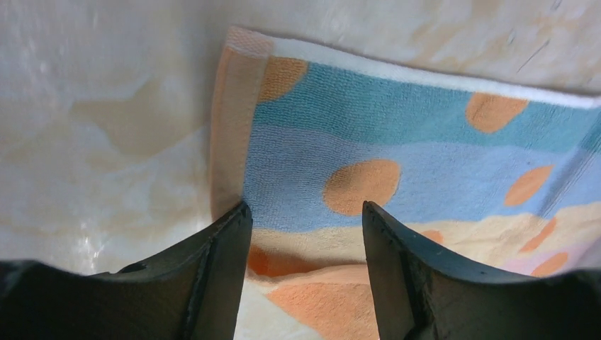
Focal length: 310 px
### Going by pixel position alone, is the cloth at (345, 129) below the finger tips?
No.

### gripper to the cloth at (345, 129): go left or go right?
That's right.

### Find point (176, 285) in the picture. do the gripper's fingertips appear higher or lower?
The gripper's fingertips are higher in the picture.

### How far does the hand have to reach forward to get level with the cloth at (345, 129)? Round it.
1 in forward.

